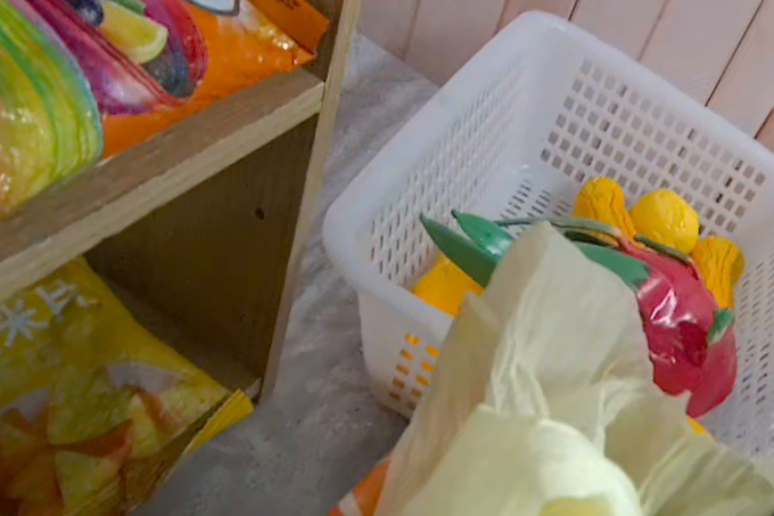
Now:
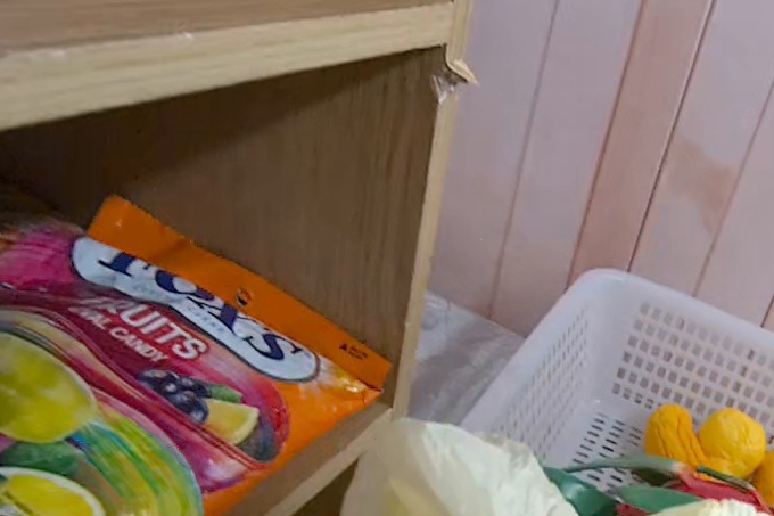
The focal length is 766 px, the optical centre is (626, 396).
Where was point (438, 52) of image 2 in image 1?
out of view
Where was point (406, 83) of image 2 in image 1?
out of view
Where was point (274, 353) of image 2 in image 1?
out of view
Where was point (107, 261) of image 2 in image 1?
out of view
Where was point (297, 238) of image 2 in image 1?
out of view
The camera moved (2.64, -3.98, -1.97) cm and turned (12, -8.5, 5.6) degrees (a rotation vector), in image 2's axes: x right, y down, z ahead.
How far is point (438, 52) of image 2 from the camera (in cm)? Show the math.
Same point in image 1: out of view, so can't triangulate
Depth ≈ 24.5 cm
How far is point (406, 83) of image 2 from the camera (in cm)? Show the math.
Same point in image 1: out of view, so can't triangulate
Depth ≈ 25.3 cm
